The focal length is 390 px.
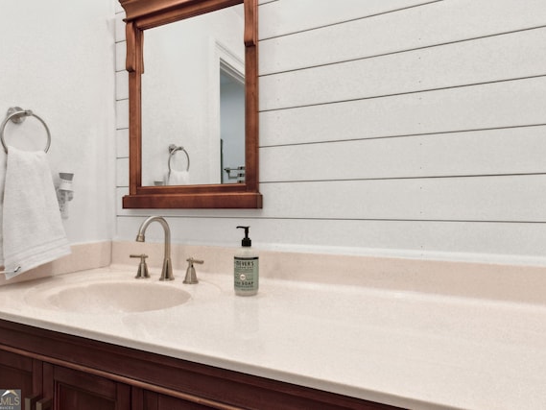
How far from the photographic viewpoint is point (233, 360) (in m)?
0.63

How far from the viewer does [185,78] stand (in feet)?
4.58

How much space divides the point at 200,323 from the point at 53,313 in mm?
365

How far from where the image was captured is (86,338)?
0.80 metres

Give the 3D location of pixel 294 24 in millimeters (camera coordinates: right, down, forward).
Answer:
(65, -559, 1202)

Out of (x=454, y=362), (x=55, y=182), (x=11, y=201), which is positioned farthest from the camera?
(x=55, y=182)

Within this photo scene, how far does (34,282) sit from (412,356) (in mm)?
1142

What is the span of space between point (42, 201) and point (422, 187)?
3.68 feet

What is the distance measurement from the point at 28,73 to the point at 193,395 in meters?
1.12

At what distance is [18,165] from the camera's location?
1.13 meters

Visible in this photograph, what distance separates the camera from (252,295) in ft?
3.43

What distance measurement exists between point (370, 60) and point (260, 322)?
781 millimetres

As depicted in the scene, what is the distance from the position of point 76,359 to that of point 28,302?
30 cm

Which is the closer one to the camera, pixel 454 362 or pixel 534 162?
pixel 454 362

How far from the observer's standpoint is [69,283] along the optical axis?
4.02 feet

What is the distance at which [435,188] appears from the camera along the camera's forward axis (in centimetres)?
104

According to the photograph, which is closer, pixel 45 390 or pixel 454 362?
pixel 454 362

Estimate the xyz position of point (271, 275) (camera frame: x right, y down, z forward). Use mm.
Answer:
(-6, 219, 1211)

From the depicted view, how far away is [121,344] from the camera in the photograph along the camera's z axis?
75cm

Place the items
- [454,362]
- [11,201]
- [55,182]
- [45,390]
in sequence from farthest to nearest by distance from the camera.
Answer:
[55,182] > [11,201] > [45,390] > [454,362]

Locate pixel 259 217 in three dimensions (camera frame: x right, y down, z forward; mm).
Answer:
(-44, 41, 1259)

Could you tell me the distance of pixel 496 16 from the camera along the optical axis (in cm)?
98
